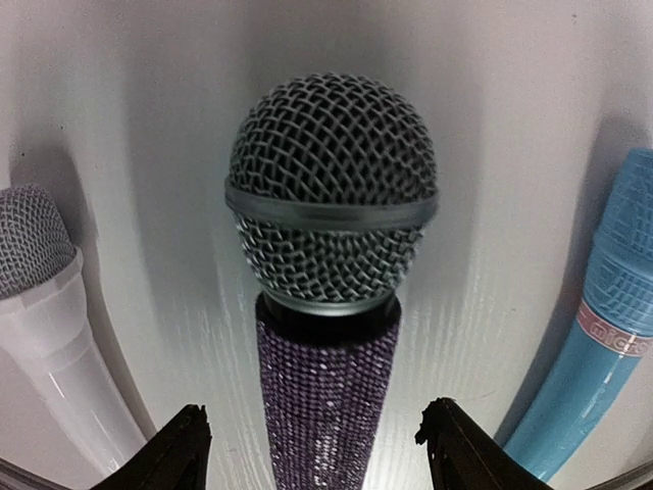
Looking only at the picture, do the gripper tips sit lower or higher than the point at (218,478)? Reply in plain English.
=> In the picture, the gripper tips appear higher than the point at (218,478).
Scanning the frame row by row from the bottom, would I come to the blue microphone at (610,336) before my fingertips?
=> No.
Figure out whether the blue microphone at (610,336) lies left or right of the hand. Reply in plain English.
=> The lateral correction needed for the blue microphone at (610,336) is to the right.
